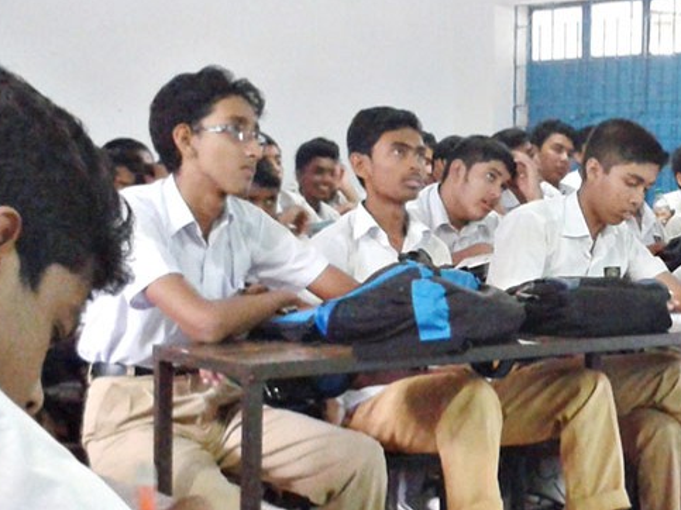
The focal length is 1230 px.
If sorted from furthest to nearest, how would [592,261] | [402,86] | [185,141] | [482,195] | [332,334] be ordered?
[402,86]
[482,195]
[592,261]
[185,141]
[332,334]

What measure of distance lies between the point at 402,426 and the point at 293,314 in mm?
416

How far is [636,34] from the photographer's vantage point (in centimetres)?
742

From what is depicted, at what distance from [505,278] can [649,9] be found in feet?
15.0

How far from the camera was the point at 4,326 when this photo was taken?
863mm

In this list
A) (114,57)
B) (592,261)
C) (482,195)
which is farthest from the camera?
(114,57)

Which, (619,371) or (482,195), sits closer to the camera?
(619,371)

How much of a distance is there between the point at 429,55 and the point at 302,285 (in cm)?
543

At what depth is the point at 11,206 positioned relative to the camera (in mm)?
845

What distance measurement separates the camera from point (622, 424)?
9.97 feet

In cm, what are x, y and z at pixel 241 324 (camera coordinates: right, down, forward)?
(-19, 14, 244)

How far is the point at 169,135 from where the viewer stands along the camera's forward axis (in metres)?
2.82

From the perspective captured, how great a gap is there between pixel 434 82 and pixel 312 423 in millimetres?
5864

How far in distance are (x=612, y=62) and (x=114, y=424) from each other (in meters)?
5.68

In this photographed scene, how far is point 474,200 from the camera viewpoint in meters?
4.18

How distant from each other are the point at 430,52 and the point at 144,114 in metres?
2.13

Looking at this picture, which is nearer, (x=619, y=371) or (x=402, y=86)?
(x=619, y=371)

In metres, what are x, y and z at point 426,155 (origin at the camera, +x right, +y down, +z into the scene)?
(0.27, -0.32, 3.91)

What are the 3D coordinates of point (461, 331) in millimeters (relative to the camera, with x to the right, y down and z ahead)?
(231, 146, 2347)

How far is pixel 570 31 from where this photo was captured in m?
7.96

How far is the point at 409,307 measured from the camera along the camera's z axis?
2.31m

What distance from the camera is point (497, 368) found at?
270 centimetres

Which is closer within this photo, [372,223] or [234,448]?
[234,448]
